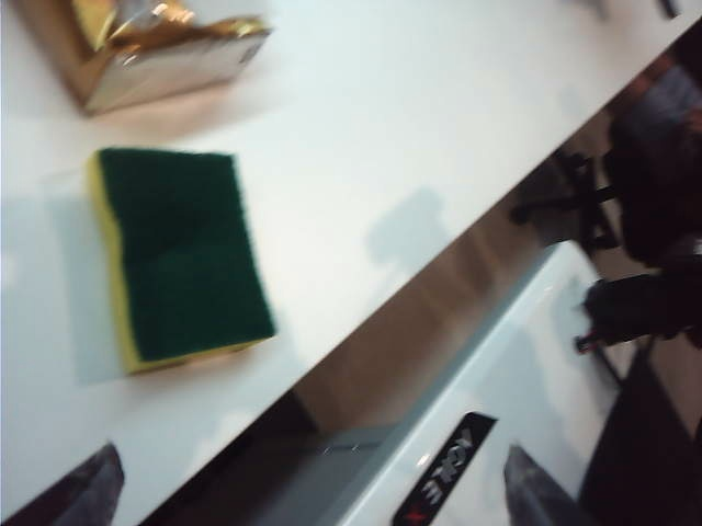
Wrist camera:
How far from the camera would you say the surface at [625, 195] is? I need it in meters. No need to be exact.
About 1.74 meters.
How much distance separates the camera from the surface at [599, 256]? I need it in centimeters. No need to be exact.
201 centimeters from the camera.
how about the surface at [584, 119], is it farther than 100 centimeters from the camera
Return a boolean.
False
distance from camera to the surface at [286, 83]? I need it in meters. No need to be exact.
It's roughly 0.35 meters from the lens.
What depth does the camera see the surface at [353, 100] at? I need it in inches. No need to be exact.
The camera is 15 inches from the surface at [353, 100].
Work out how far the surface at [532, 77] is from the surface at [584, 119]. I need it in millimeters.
Around 110 millimeters.
